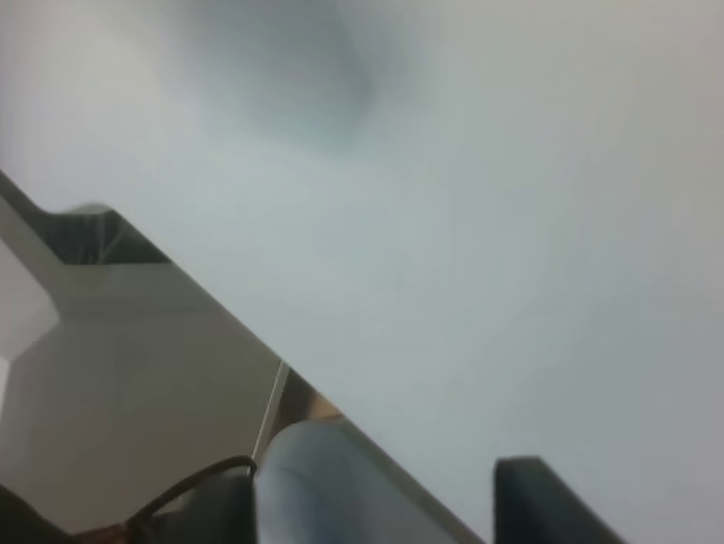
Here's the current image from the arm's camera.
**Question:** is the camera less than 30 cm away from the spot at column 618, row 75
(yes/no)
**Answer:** yes

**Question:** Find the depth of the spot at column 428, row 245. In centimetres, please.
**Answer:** 23 cm

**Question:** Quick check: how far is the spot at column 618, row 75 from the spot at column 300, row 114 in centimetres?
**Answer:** 10 cm

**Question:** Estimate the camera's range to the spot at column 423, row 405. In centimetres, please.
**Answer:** 24 cm

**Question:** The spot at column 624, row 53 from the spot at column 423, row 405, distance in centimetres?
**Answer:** 10 cm

